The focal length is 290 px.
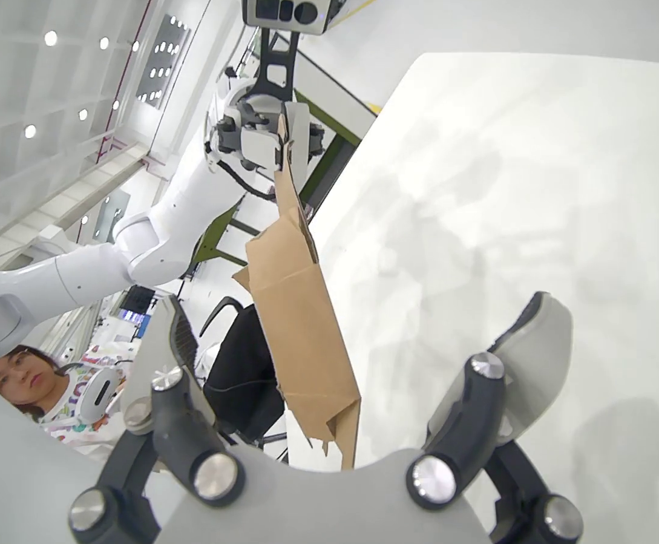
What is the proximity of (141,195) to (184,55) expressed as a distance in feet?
7.883

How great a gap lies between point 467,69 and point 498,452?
488 mm

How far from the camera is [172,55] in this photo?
4.697 meters

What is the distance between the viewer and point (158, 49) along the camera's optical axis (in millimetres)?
4622

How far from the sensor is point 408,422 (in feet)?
0.905

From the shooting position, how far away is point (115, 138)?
4.982 meters

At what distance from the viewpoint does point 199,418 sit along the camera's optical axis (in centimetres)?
7.2

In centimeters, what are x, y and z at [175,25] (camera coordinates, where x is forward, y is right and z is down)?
(455.5, -253.8, -405.9)

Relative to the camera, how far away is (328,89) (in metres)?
1.373

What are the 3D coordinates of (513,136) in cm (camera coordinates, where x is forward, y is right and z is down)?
(28.5, 19.4, -14.4)

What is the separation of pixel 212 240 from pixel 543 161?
977 mm

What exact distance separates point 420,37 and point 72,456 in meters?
2.652

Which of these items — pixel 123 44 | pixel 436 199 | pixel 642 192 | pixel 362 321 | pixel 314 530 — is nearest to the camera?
pixel 314 530

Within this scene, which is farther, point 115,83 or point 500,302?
point 115,83

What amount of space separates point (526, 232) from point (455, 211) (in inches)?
3.59

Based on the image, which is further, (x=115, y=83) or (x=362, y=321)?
(x=115, y=83)

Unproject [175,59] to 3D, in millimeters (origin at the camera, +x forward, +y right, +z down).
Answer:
(4741, -2604, -3589)

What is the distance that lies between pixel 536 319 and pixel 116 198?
20.505 feet

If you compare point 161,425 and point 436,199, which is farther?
point 436,199

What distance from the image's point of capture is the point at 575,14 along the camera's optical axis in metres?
0.969

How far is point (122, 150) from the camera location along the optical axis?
16.706ft

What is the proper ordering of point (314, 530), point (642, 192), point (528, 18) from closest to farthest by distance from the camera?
point (314, 530), point (642, 192), point (528, 18)

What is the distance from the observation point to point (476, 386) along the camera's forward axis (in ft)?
0.226
